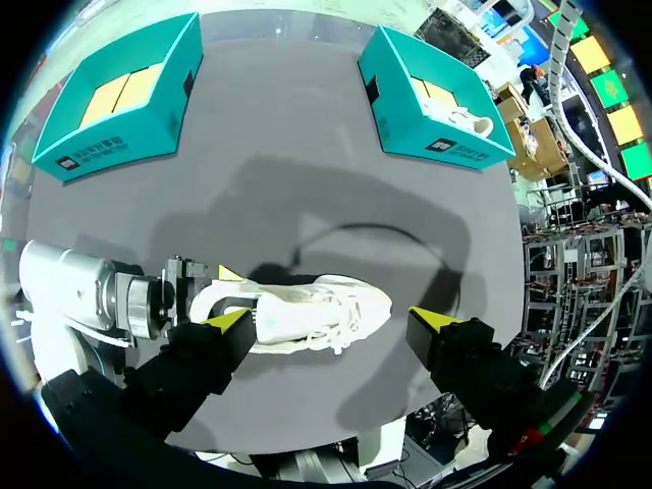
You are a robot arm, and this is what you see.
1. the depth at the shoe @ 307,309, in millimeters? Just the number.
244
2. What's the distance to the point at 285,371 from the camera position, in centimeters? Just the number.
30
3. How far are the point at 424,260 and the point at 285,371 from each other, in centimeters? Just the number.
33
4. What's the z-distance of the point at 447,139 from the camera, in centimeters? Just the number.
34
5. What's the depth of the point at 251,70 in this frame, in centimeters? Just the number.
35
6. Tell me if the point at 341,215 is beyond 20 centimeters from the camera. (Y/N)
Y
